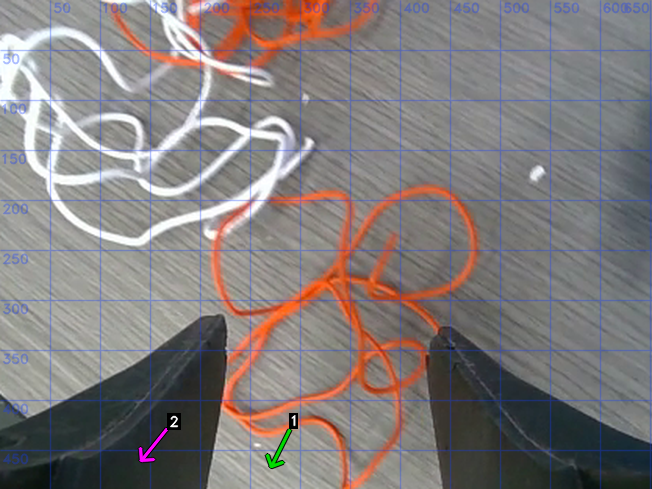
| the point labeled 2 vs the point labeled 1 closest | the point labeled 2 |
